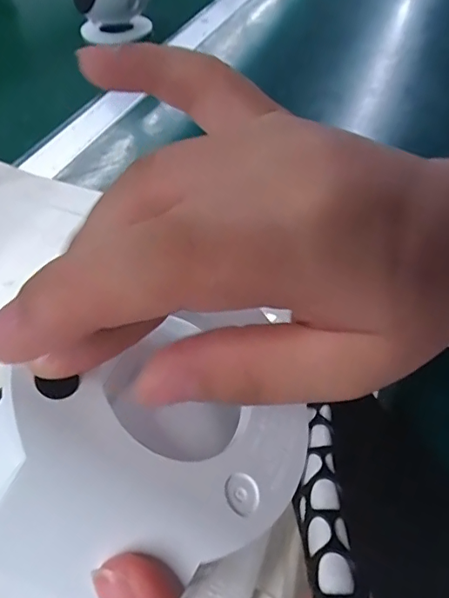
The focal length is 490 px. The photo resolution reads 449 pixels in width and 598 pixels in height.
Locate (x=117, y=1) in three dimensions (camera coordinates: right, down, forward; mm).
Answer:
(-126, -352, 555)

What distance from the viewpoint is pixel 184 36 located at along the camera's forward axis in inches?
24.98

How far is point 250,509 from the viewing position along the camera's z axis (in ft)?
0.455

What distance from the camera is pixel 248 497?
5.54 inches

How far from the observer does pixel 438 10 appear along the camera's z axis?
2.157ft

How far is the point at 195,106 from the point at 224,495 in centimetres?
10.5

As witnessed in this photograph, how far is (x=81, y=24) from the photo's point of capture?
0.620 metres

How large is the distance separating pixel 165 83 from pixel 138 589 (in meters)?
0.120

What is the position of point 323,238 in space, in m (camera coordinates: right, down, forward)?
(0.020, -0.012, 0.095)

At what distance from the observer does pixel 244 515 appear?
13.7 cm

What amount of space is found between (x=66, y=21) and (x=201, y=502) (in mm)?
667

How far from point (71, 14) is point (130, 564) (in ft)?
2.212

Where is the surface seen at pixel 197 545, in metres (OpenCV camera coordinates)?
(-0.006, 0.060, 0.127)

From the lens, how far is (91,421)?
0.126 meters

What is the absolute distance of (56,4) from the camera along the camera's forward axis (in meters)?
0.603

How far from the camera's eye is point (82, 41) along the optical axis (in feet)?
2.054
